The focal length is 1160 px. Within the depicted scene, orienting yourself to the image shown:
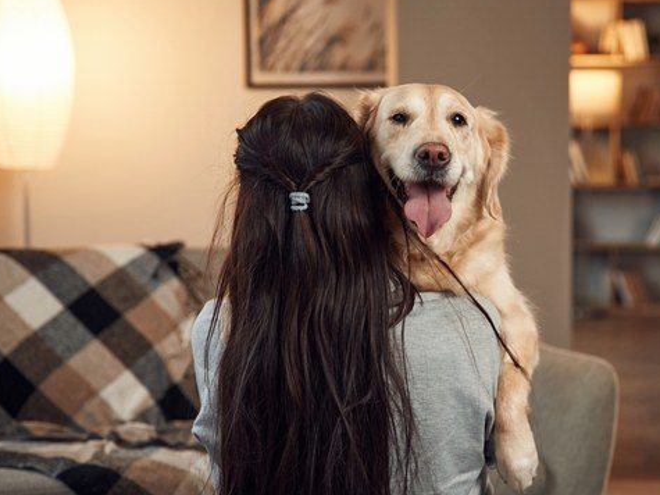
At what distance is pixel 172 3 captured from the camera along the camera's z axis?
153 inches

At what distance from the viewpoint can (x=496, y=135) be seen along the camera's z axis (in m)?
1.80

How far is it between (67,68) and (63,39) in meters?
0.09

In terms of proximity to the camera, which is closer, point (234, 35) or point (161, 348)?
point (161, 348)

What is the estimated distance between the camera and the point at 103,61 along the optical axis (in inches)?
154

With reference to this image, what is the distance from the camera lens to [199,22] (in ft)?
12.7

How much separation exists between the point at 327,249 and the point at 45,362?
1.94m

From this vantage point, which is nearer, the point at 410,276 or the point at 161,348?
the point at 410,276

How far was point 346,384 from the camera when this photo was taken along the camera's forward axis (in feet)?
4.19

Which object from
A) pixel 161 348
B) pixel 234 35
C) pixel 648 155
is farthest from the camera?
pixel 648 155

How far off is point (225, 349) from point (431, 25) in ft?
7.39

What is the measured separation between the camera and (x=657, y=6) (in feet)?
25.7

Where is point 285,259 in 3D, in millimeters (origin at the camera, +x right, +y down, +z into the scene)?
(-49, 13, 1278)

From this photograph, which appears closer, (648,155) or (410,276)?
(410,276)

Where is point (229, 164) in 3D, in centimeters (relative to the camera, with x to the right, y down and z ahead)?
(-14, -12, 163)

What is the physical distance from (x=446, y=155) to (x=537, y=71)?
1.99 metres

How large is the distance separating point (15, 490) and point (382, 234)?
151cm

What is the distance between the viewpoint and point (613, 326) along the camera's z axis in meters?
7.16

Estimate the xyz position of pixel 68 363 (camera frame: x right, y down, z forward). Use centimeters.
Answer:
(-68, 30, 305)

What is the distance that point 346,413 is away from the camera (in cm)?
128

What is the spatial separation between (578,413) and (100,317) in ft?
4.23

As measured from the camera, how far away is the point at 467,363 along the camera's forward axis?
1.25 metres

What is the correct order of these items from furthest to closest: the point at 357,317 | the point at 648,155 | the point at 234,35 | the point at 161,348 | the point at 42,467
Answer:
the point at 648,155 > the point at 234,35 > the point at 161,348 > the point at 42,467 > the point at 357,317
